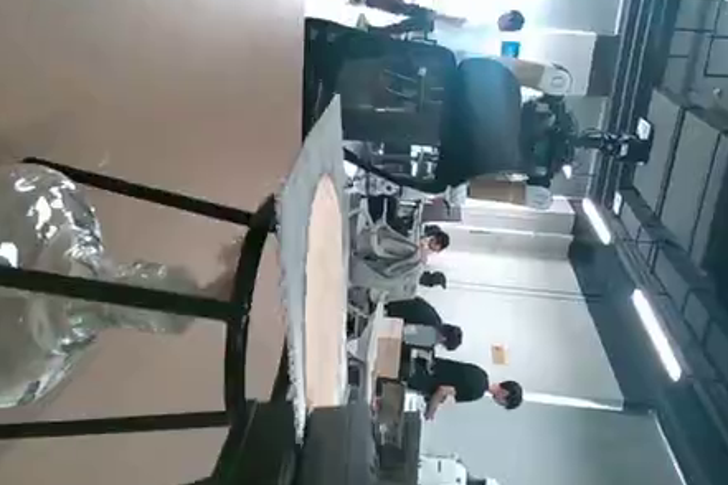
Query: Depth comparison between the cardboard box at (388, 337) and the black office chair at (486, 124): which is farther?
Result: cardboard box
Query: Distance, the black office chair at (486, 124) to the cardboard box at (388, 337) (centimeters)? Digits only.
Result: 131
